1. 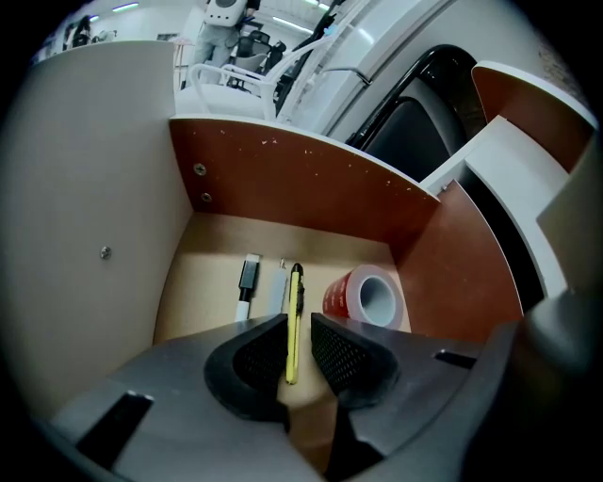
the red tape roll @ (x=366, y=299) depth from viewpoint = 0.14 metres
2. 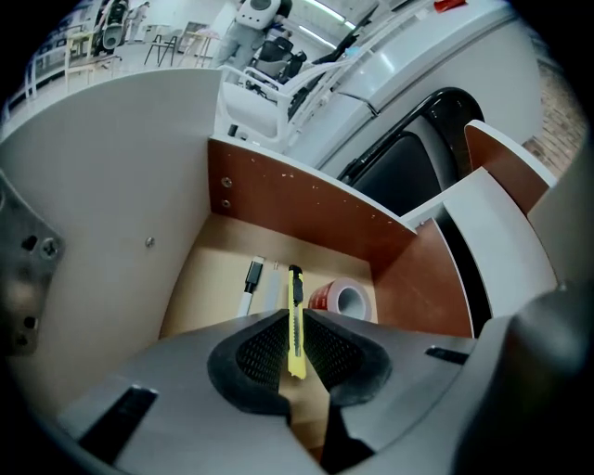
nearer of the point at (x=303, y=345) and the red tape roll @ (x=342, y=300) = the point at (x=303, y=345)
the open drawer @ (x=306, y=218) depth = 0.17 metres
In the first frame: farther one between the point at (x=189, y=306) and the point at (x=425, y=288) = the point at (x=425, y=288)
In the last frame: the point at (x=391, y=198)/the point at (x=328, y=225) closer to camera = the point at (x=328, y=225)
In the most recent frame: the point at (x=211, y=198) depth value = 0.15 metres
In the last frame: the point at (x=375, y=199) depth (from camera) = 0.38 metres
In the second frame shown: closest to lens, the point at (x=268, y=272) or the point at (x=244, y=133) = the point at (x=268, y=272)
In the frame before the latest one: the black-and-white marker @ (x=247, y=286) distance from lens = 0.12 metres
